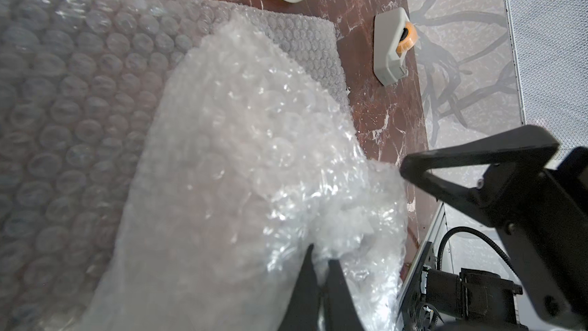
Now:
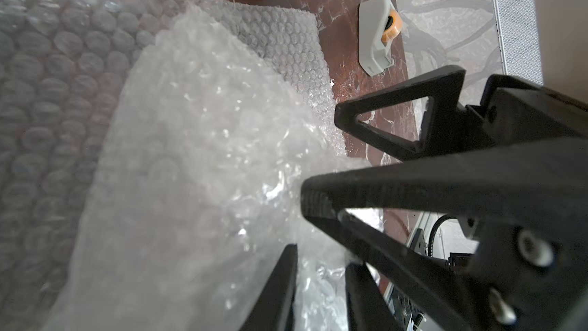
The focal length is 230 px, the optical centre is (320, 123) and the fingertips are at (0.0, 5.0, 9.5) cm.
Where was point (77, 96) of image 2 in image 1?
[123, 93]
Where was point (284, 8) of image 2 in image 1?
[306, 16]
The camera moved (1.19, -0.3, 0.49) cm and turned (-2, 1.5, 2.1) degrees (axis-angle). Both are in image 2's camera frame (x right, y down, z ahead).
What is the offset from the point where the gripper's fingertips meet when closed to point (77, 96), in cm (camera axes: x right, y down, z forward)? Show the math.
In image 1: (123, 93)
Lens distortion: small
Without the rotation = (123, 93) rotated by (2, -1.5, -2.1) degrees = (110, 92)
Shift in x = 110 − 77 = 33 px
Pixels from centre = 110 − 320 = -210 px
Depth = (focal length × move right − pixels from centre × move ahead) ÷ shift = (230 × 1.19 − (-210) × 0.49) ÷ 33 = (273.7 − (-102.9)) ÷ 33 = 376.6 ÷ 33 = 11.4 cm
Right of the camera = (x − centre x) × depth ÷ focal length = (77 − 320) × 11.4 ÷ 230 = -12.0 cm
Down from the camera = (y − centre y) × depth ÷ focal length = (96 − 123) × 11.4 ÷ 230 = -1.3 cm
Offset = (right, down, depth) − fingertips = (-12.0, -1.3, 11.4) − (0.0, 5.0, 9.5) = (-12.0, -6.3, 1.9) cm
If I closed now, would that point be between the fingertips? no
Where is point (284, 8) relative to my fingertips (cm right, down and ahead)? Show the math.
In image 1: (306, 16)
Lens distortion: small
Without the rotation = (306, 16) rotated by (2, -1.5, -2.1) degrees = (296, 7)
Shift in x = 296 − 284 = 12 px
Pixels from centre = 296 − 320 = -24 px
Depth = (focal length × move right − pixels from centre × move ahead) ÷ shift = (230 × 1.19 − (-24) × 0.49) ÷ 12 = (273.7 − (-11.76)) ÷ 12 = 285.46 ÷ 12 = 23.8 cm
Right of the camera ≈ -3.7 cm
Down from the camera ≈ -11.2 cm
Offset = (right, down, depth) − fingertips = (-3.7, -11.2, 23.8) − (0.0, 5.0, 9.5) = (-3.7, -16.2, 14.3) cm
If I closed now, would that point be between the fingertips? no
